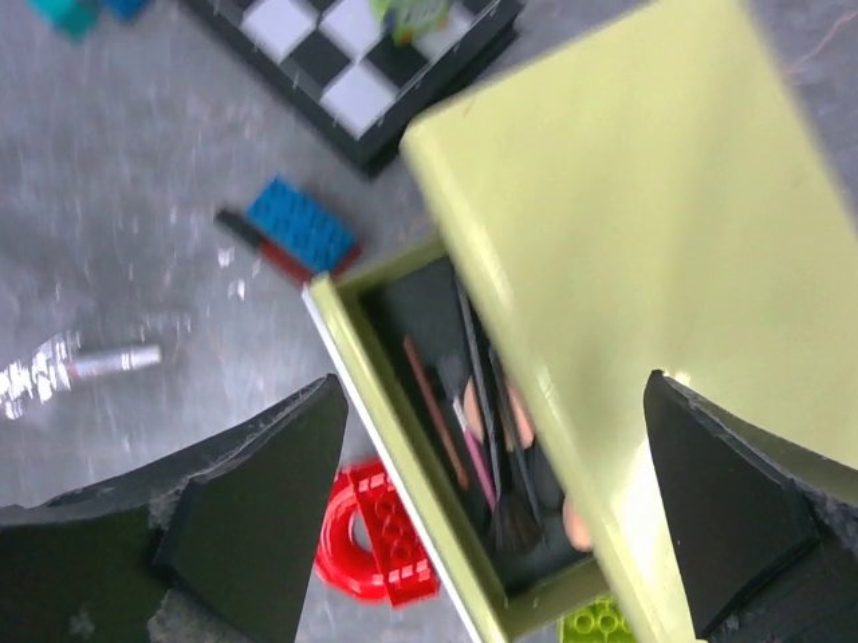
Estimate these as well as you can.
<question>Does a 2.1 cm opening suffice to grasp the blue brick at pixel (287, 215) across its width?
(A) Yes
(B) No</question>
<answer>(B) No</answer>
